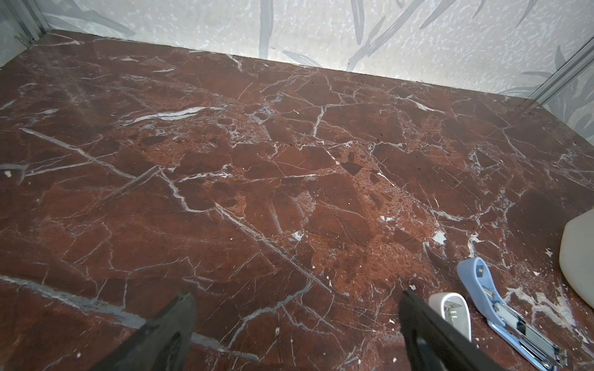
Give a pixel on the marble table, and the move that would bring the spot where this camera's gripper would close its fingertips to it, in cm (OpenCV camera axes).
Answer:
[289, 161], offset (-0.8, -7.9, 18.1)

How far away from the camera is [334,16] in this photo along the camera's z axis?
421 mm

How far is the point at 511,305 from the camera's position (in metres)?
0.218

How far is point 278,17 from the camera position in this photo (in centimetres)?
40.9

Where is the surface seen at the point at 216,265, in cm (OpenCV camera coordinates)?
(-7.1, 6.8, 18.6)

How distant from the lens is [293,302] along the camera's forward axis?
0.591 feet

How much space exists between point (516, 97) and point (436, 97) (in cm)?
31.0

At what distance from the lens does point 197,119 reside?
28.7cm

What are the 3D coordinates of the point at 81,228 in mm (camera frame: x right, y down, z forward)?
(-187, 36, 182)

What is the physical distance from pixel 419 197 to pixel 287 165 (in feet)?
0.598

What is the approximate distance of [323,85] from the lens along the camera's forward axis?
0.407 m

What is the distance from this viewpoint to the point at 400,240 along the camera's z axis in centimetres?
23.6

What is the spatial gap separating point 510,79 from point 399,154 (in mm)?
553

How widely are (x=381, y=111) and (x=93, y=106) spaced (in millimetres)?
439

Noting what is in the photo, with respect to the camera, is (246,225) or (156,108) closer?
(246,225)

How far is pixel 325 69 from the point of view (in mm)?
450

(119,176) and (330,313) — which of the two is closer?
(330,313)

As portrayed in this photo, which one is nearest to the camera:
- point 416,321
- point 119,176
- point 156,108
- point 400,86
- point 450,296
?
point 416,321
